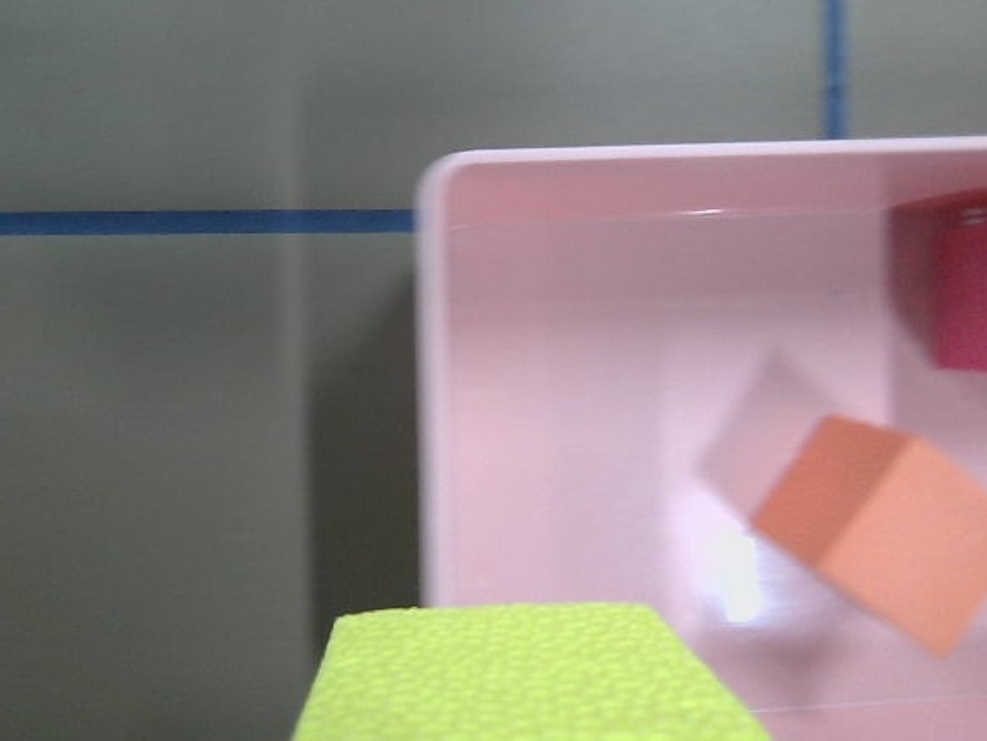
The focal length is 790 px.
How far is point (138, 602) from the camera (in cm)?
34.6
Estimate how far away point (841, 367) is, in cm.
35.6
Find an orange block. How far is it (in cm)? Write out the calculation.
Position in the image: (873, 506)
Edge pixels: (846, 592), (942, 456)
Size in the image = sqrt((942 - 846)^2 + (592 - 456)^2) = 166 px
Actual size: about 6.3 cm
Depth = focal length * actual size / size in the image = 790 * 6.3 / 166 = 30.0 cm
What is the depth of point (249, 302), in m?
0.34
